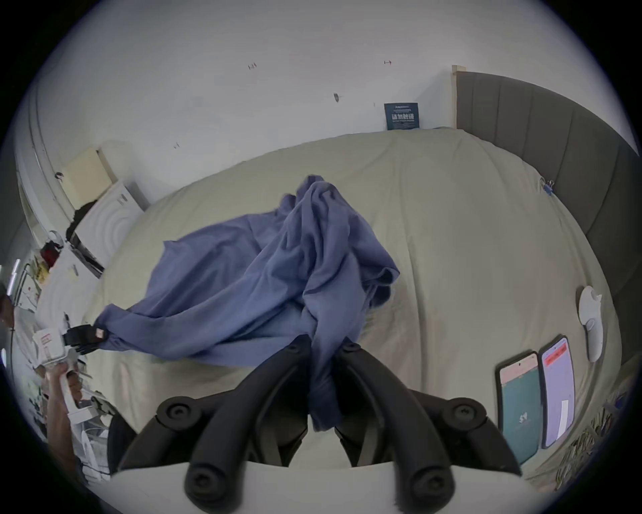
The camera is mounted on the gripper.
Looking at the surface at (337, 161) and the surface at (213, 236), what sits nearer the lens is the surface at (213, 236).
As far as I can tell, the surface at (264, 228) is 35.3 cm from the camera.
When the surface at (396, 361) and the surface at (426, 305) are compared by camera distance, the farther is the surface at (426, 305).
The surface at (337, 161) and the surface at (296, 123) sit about 48.1 cm from each other.
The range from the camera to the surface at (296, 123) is 79.1 cm.
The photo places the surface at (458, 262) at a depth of 23.5 cm.
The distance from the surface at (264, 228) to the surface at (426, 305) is 30.6 cm.
